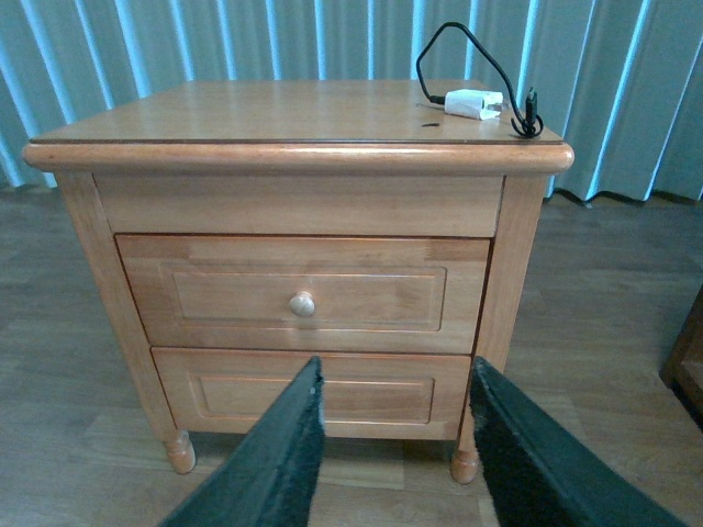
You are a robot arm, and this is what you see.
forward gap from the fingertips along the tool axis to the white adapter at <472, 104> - 38 centimeters
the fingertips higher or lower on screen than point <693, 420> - Higher
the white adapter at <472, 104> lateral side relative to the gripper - Right
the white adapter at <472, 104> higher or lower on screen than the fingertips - Higher
